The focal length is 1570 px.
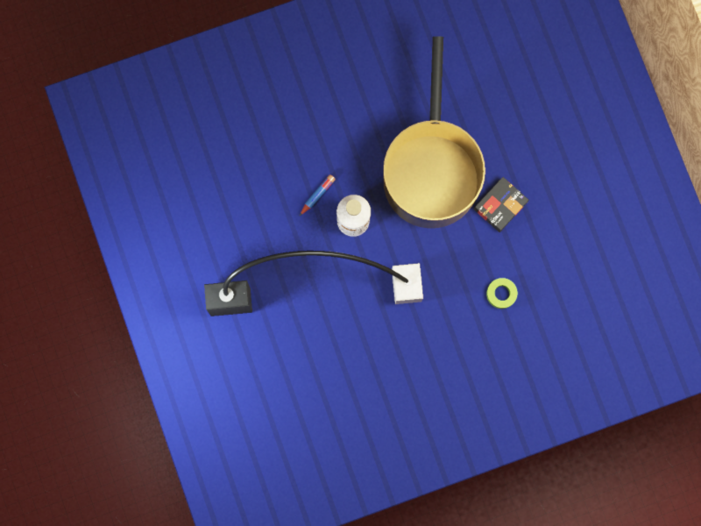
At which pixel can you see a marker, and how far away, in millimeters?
[318,194], 3181 millimeters

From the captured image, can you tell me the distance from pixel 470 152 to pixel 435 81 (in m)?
0.17

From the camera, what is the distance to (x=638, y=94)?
3.23 meters

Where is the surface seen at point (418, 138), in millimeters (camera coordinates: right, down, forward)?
(139, -256, 3212)

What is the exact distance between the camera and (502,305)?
3147mm

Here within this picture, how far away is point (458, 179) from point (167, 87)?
627mm

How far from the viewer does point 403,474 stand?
311.5cm

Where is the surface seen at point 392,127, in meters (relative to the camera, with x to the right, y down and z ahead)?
(0.085, -0.278, 3.219)

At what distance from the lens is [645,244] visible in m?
3.19

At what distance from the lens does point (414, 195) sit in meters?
3.19

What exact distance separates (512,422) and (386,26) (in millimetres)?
852

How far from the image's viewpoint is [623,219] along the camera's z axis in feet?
10.48

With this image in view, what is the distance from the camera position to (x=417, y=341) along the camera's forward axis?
3.15 m

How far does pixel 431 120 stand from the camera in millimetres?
3107

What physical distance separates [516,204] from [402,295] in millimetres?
301
